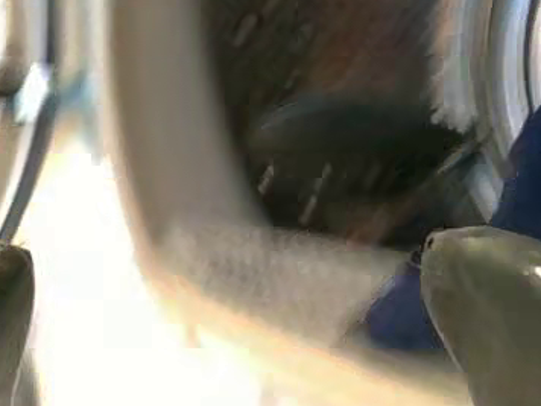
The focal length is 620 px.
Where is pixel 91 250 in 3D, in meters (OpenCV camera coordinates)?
(-0.099, 0.026, 0.330)

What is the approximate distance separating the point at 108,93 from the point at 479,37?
1.485 ft

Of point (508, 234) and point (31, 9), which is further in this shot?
point (31, 9)

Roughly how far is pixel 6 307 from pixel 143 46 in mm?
274

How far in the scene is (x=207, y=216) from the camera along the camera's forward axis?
34.5 centimetres

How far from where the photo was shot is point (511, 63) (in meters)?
0.65

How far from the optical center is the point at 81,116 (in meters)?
0.33

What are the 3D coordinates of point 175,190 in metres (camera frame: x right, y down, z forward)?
(-0.052, -0.007, 0.335)

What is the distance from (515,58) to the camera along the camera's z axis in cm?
64.8

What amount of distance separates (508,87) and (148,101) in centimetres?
44.7

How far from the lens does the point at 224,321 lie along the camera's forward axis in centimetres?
27.5

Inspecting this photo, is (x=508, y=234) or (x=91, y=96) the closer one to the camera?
(x=508, y=234)

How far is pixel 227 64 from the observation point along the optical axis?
392 millimetres

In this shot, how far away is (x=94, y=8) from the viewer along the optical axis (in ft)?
1.03

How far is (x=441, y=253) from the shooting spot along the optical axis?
0.10 m

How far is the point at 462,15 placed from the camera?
634 mm

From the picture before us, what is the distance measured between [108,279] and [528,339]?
0.27 metres

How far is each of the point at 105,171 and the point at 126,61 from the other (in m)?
0.06

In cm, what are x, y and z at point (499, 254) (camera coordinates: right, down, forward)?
(3.1, 0.7, 8.6)

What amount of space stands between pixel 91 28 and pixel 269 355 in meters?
0.19
